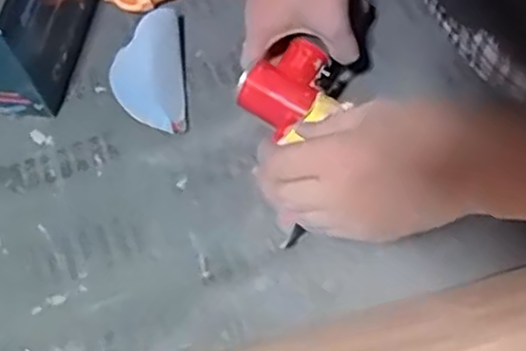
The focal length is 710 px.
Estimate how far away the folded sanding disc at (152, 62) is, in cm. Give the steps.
Endpoints: (161, 6), (171, 133)
Real size ≈ 10.7 cm
Size in pixels = sqrt((171 - 161)^2 + (133 - 6)^2) = 127 px
Distance = focal length * real size / size in pixels = 710 * 10.7 / 127 = 59.8 cm
